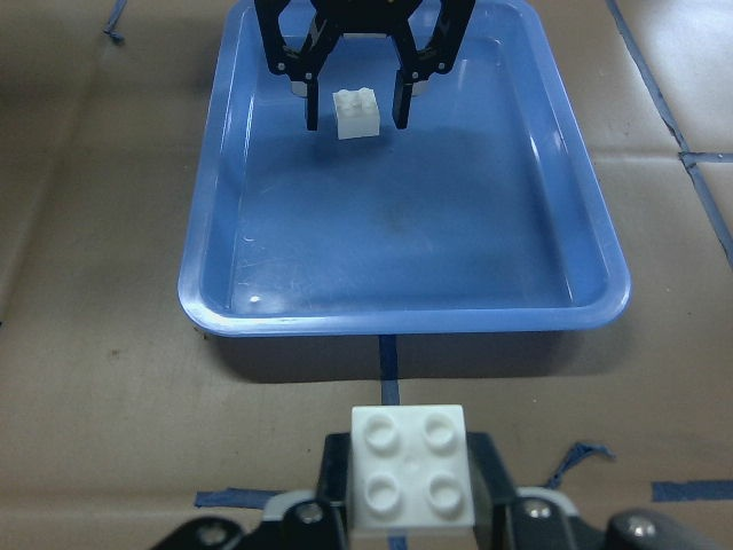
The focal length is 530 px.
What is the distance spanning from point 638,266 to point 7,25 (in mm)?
575

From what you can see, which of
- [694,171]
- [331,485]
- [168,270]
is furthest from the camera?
[694,171]

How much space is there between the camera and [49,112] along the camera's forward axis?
42.4 cm

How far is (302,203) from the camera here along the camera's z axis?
0.376 metres

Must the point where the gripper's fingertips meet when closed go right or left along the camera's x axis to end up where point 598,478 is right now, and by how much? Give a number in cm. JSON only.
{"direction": "right", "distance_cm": 10.9}

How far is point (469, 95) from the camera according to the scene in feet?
1.454

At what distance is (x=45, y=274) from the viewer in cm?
34.2

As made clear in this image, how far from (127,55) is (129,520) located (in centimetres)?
38.4

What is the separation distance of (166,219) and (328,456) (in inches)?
10.79

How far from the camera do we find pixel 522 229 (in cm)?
36.8

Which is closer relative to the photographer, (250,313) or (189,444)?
(189,444)

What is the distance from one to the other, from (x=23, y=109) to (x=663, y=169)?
1.658 feet

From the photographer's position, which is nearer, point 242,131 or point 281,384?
point 281,384

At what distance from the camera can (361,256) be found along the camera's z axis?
13.90 inches

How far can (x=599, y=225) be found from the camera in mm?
331

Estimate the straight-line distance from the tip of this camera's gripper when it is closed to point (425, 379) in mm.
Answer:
149

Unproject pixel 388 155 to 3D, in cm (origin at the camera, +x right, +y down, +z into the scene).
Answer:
(1.5, -9.1, 40.4)

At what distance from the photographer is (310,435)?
0.289m

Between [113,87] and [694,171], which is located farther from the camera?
[113,87]

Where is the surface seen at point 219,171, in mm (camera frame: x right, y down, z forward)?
(-100, -69, 356)

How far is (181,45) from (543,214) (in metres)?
0.348

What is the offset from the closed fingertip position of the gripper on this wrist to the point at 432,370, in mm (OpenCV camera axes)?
(25, -2, 150)

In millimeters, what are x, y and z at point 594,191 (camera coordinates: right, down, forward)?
(147, -54, 346)

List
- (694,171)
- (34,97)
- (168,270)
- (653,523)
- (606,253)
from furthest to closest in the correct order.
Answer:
(34,97)
(694,171)
(168,270)
(606,253)
(653,523)

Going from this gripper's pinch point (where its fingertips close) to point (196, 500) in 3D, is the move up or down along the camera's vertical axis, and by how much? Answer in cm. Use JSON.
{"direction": "down", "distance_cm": 5.7}

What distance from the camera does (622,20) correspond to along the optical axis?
511 millimetres
